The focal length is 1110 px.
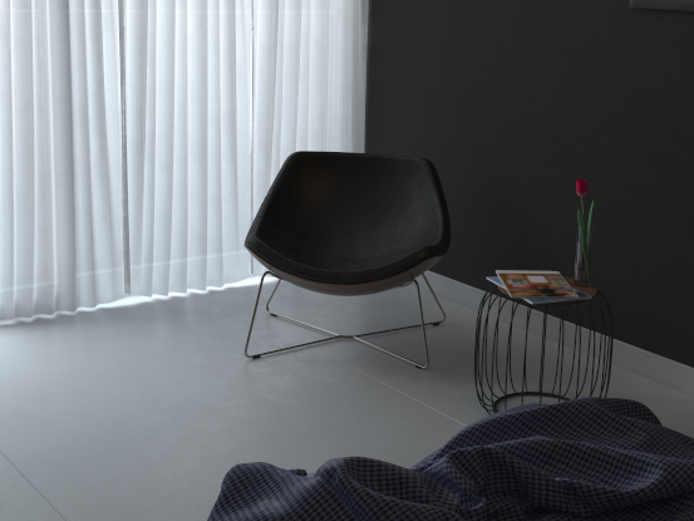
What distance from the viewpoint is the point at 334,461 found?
180 cm

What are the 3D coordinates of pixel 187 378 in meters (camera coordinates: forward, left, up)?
(3.98, 0.56, -0.42)

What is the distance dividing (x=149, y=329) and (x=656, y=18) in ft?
7.50

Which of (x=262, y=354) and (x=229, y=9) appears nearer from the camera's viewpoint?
(x=262, y=354)

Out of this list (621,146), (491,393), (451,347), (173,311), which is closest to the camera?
(491,393)

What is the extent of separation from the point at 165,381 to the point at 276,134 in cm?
151

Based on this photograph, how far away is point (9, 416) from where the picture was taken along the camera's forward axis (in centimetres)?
363

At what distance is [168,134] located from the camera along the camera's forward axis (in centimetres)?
472

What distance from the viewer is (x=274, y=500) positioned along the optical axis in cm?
182

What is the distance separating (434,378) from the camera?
4016mm

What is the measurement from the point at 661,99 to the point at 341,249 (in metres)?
1.40

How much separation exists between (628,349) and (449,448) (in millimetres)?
2222

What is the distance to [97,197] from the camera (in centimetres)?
464

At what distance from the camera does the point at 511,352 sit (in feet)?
14.1

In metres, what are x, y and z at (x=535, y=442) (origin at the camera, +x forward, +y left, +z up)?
(1.97, -0.34, -0.32)

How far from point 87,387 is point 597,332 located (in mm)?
1898

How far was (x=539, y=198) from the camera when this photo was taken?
441 centimetres

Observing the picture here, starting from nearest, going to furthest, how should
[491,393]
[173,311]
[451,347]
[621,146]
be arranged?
[491,393] → [621,146] → [451,347] → [173,311]

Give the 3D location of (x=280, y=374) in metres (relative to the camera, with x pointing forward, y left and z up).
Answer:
(4.03, 0.24, -0.41)

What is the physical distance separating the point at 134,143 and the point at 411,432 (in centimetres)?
187

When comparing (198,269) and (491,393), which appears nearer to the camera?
(491,393)

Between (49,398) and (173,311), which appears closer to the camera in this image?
(49,398)

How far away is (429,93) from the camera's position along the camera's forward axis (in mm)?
4887
